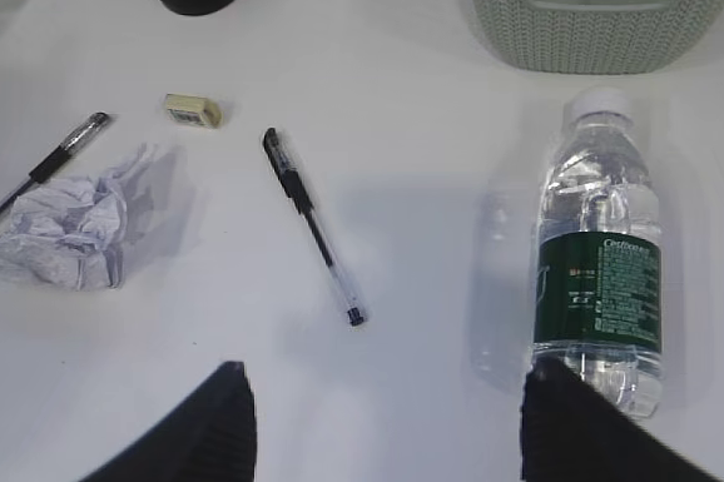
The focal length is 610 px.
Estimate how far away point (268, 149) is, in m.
0.416
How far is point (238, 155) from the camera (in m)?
0.426
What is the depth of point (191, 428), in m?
0.090
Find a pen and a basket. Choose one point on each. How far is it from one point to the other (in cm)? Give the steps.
Pen: pixel (284, 170), depth ≈ 40.6 cm
Basket: pixel (560, 21), depth ≈ 33.8 cm
Gap in the image plane ≈ 17.8 cm
Depth gap = 40.6 - 33.8 = 6.8 cm
Total distance = √(gap in the image plane² + depth gap²) = √(17.8² + 6.8²) = 19.1 cm
